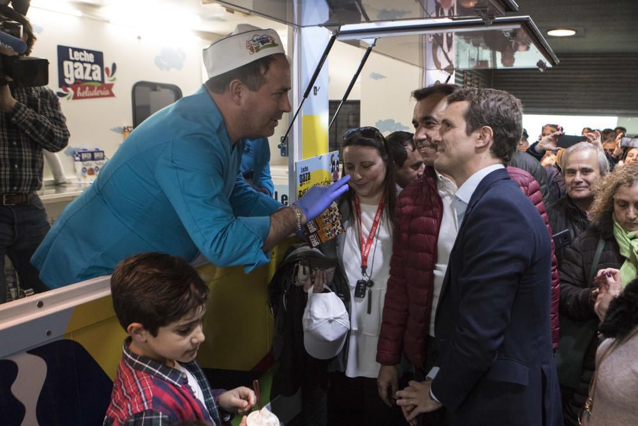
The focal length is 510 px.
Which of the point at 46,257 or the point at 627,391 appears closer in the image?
the point at 627,391

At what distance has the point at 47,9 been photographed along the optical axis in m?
5.43

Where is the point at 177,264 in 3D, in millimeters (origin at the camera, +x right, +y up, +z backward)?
(-465, -168, -1692)

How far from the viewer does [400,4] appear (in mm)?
2324

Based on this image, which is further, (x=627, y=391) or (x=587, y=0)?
(x=587, y=0)

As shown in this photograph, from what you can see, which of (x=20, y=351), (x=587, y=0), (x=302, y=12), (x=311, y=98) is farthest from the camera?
(x=587, y=0)

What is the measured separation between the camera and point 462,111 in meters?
2.06

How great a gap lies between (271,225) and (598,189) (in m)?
2.28

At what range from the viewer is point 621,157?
7902mm

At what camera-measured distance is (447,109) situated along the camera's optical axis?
213 centimetres

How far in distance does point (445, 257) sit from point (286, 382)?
1.13m

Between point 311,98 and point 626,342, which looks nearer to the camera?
point 626,342

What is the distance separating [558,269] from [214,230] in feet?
7.49

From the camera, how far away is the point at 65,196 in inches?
215

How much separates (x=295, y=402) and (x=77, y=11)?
4.91 m

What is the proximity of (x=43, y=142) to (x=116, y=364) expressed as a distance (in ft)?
6.28

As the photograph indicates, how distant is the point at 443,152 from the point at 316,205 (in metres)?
0.66

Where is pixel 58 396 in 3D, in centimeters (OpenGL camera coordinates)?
(-87, -61, -172)

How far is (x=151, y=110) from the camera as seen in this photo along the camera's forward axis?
266 inches

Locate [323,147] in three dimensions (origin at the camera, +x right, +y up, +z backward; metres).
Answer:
(0.04, 0.50, -3.97)

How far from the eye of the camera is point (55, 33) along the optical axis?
5.52m

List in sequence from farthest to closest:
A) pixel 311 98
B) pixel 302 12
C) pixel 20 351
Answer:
pixel 311 98
pixel 302 12
pixel 20 351

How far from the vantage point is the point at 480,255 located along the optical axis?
5.88 ft
